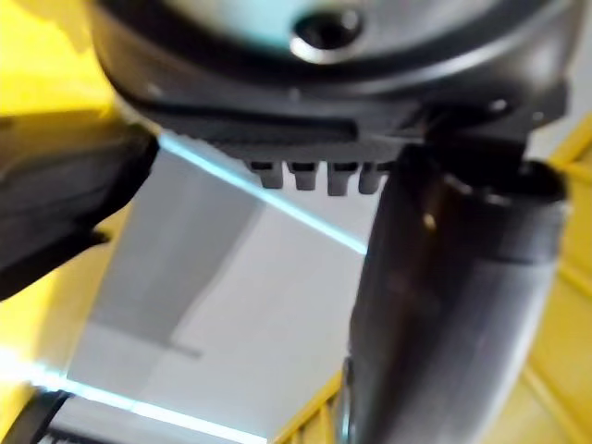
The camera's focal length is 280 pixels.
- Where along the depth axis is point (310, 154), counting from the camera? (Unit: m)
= 0.063
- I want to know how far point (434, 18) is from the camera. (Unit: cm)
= 3.9
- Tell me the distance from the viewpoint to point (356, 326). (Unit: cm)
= 6.5
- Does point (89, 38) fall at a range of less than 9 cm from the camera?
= nope
